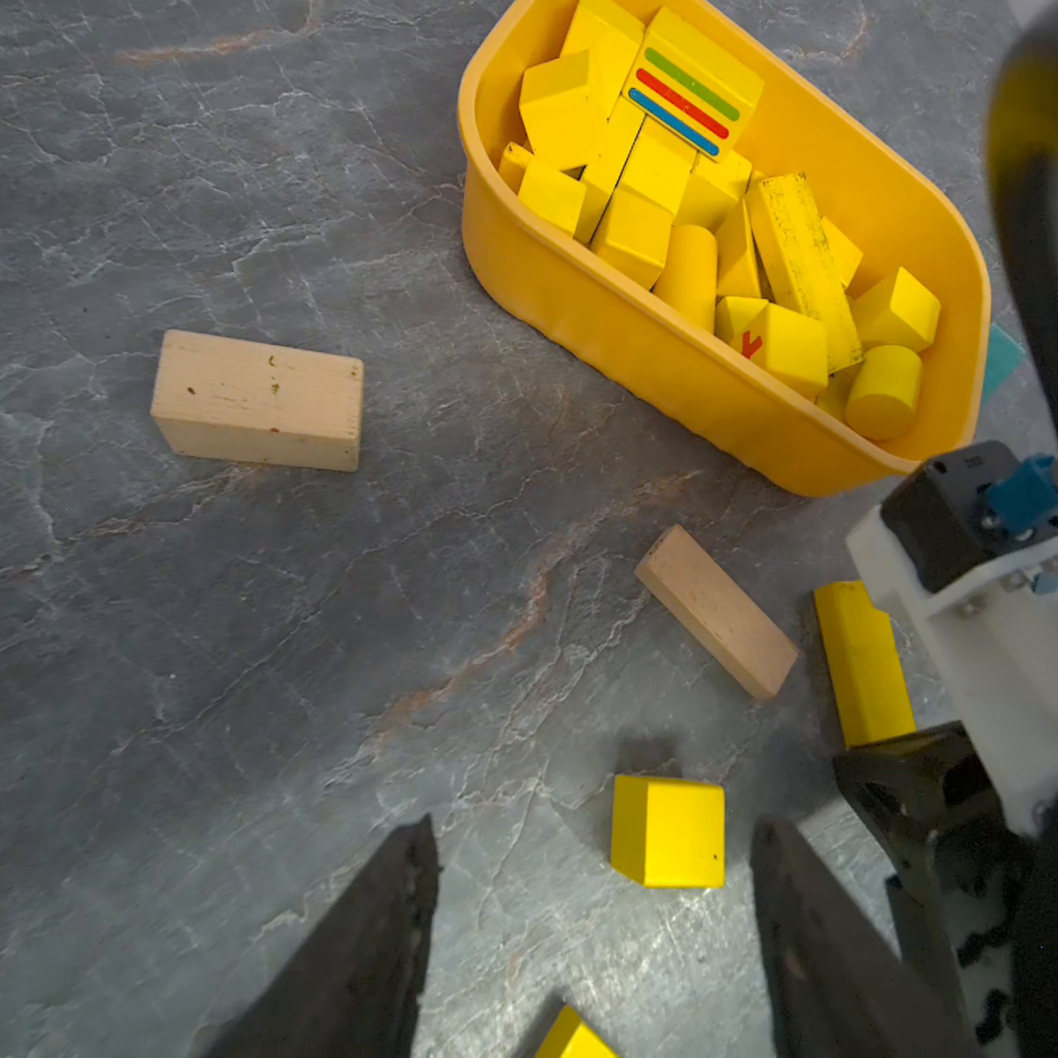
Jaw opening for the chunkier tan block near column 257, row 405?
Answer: I'd say 3.9 cm.
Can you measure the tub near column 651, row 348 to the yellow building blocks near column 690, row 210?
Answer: About 10.6 cm, straight-line.
